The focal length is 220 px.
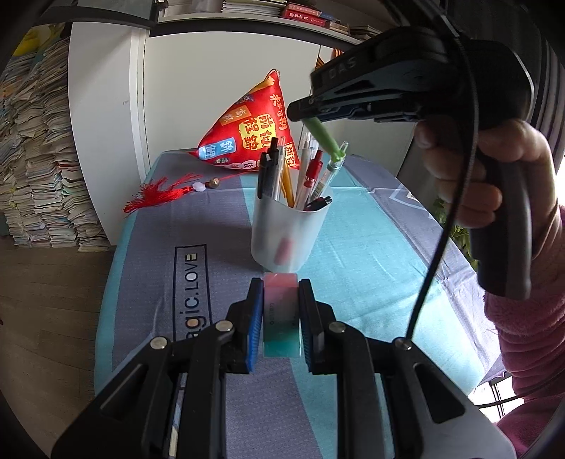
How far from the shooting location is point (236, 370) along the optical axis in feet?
0.216

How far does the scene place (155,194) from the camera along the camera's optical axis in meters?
0.294

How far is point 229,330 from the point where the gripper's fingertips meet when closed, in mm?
60

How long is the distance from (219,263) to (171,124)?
544mm

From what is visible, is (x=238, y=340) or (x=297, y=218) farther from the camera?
(x=297, y=218)

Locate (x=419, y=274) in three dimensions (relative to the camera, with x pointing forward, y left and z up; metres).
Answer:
(0.272, -0.202, -0.065)

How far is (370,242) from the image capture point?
1.008 ft

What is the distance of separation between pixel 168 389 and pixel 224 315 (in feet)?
0.470

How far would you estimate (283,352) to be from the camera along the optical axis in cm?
10.8

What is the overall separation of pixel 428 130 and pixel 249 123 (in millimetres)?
275

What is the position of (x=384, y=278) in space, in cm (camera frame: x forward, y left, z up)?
(25.8, -13.2, -6.3)

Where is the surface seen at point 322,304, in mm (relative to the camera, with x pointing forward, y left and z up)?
(96, -18, -34)

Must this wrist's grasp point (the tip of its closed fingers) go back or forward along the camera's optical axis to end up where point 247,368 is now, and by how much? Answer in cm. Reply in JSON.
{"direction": "back", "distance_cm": 6.5}

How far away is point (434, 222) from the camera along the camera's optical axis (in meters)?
0.388

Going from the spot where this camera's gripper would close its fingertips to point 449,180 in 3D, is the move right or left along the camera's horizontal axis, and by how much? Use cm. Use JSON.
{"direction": "right", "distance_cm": 9.1}

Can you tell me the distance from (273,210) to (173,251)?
0.137 meters

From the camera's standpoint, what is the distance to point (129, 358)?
129mm

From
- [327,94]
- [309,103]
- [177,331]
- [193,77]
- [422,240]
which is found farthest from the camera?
[193,77]

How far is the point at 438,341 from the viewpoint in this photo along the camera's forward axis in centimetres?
19.2

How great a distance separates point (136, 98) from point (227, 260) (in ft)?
1.897

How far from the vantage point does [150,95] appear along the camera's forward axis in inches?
17.75

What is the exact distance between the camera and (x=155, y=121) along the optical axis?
0.514 meters

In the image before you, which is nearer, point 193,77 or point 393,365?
point 393,365

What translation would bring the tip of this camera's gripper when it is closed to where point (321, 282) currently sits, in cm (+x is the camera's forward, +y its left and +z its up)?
(11.0, -4.3, -2.5)

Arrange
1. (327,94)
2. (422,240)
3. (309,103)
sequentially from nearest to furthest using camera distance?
(327,94)
(309,103)
(422,240)

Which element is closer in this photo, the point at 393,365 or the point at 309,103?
the point at 393,365

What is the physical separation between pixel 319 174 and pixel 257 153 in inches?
7.23
